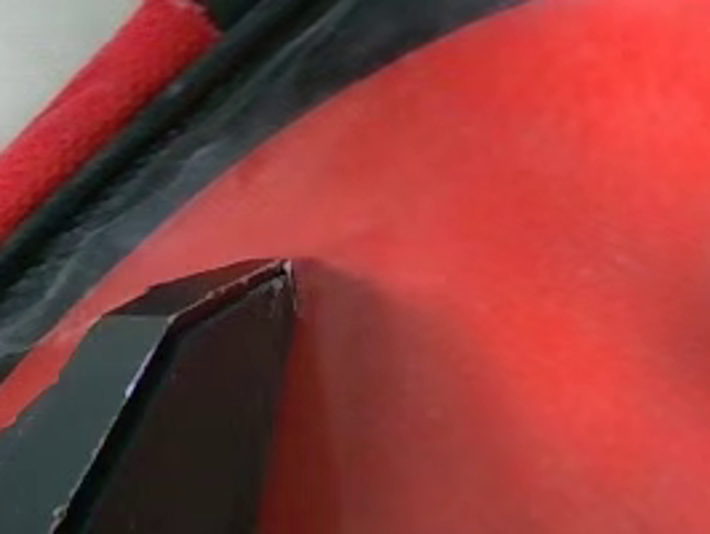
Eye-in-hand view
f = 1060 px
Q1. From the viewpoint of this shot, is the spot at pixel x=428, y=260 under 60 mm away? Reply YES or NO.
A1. NO.

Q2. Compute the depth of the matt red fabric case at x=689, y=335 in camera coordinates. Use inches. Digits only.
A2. 4

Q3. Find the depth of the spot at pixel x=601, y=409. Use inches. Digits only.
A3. 4

